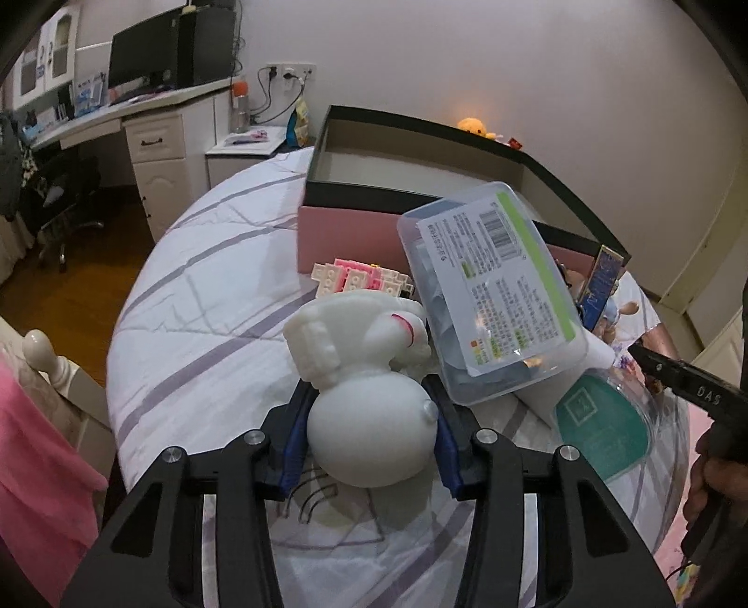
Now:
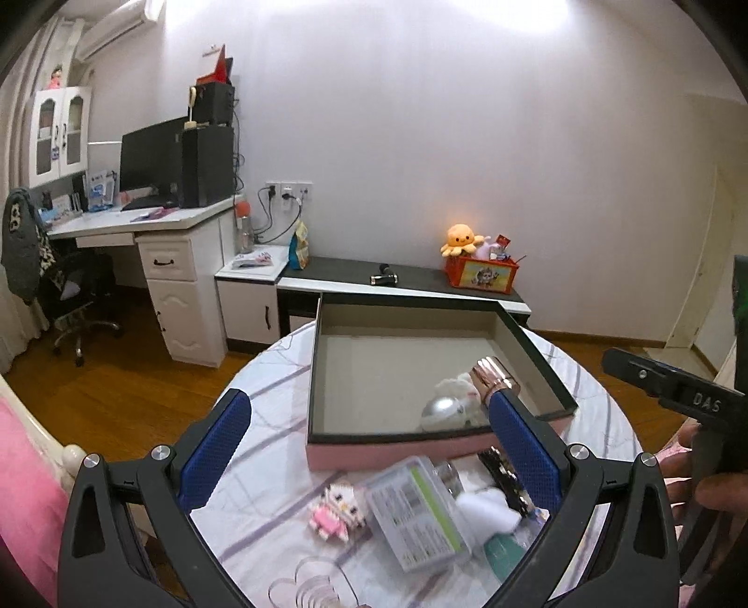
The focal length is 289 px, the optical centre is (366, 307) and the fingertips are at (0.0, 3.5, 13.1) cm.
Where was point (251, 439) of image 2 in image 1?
[222, 235]
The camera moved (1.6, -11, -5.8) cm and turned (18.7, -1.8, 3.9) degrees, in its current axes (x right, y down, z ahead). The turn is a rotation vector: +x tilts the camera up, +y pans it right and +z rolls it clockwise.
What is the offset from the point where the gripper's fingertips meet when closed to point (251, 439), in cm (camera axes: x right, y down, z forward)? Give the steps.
Match in image 1: (222, 235)
Lens distortion: too large to triangulate
Estimated depth ≈ 24.2 cm
Right of the camera ≈ -11.1 cm
Down from the camera ≈ 12.7 cm
Offset = (right, down, depth) - fingertips = (-11.1, 12.7, 24.2) - (0.0, 3.5, 13.1) = (-11.1, 9.2, 11.1) cm
Between the fingers? no
